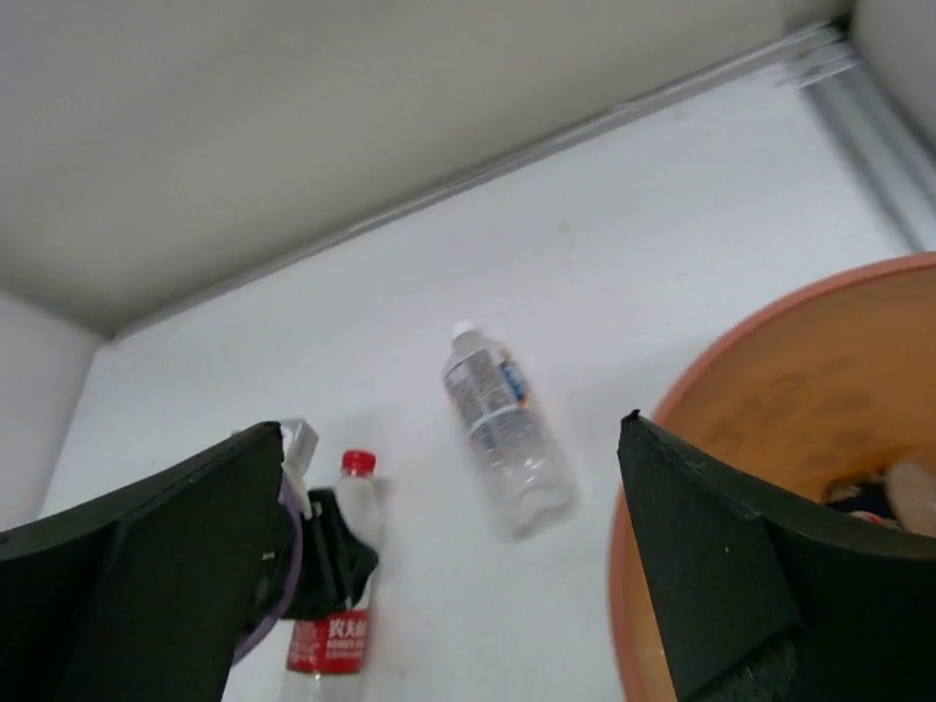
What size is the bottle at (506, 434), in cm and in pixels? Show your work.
Actual size ≈ 20.2 cm
Edges: (454, 328), (549, 521)
Apparent size = √((549 - 454)² + (521 - 328)²) = 215 px
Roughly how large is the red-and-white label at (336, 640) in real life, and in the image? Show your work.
Actual size ≈ 5.6 cm
Edges: (293, 637), (364, 643)
Apparent size = √((364 - 293)² + (643 - 637)²) = 71 px
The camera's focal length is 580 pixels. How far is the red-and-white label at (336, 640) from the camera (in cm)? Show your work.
Distance = focal length × actual size / apparent size = 580 × 5.6 / 71 = 45.7 cm
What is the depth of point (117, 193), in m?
0.776
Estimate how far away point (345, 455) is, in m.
0.550
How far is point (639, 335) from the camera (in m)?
0.528
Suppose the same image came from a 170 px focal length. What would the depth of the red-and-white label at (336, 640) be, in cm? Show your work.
Distance = focal length × actual size / apparent size = 170 × 5.6 / 71 = 13.4 cm
